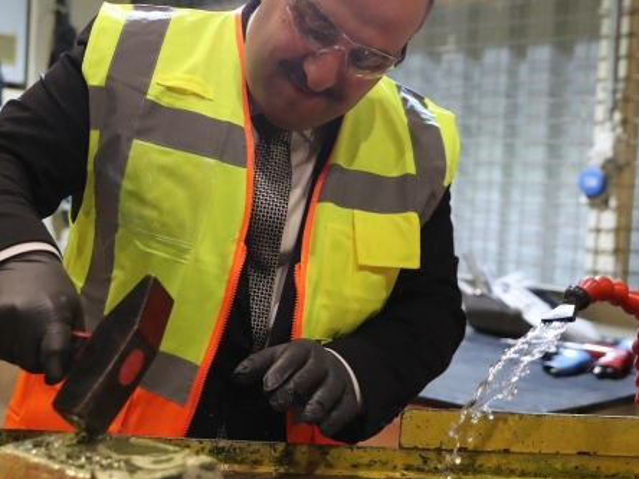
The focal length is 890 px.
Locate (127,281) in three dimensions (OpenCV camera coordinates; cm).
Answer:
(-26, 6, 120)

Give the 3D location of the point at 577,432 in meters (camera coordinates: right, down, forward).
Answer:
(0.32, 0.24, 1.16)

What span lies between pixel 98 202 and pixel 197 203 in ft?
0.53

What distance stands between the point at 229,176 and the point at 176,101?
13cm

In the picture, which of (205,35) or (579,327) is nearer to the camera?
(205,35)

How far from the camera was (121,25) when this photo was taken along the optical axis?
4.12 feet

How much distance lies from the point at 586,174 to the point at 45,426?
1878 millimetres

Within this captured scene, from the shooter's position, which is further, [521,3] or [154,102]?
[521,3]

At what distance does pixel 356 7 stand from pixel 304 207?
0.28m

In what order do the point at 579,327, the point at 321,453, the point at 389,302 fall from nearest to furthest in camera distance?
the point at 321,453
the point at 389,302
the point at 579,327

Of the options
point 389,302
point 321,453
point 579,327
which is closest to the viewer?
point 321,453

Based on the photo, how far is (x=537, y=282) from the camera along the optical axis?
9.40ft

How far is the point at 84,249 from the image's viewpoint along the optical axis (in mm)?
1265

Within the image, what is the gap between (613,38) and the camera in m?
2.65

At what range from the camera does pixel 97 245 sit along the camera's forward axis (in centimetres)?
124

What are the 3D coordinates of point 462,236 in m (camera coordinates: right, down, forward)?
(0.47, -0.01, 3.06)

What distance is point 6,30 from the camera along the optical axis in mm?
3487

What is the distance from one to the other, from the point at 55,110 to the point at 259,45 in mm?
298

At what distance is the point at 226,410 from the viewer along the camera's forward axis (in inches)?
48.5

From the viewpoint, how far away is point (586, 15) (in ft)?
9.03

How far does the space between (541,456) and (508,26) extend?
199cm

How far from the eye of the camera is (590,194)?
8.74 ft

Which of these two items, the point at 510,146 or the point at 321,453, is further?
the point at 510,146
